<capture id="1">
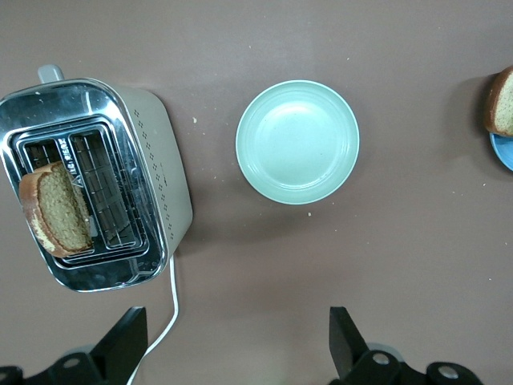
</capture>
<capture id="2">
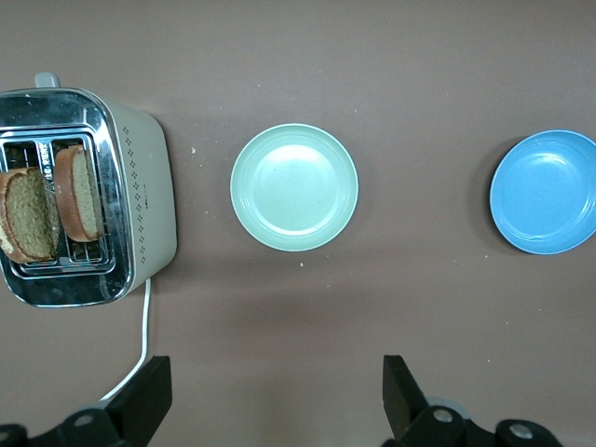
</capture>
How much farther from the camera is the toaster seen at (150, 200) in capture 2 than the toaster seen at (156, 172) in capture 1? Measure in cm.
9.6 centimeters

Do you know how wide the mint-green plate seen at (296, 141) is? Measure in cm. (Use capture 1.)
20.0 centimeters

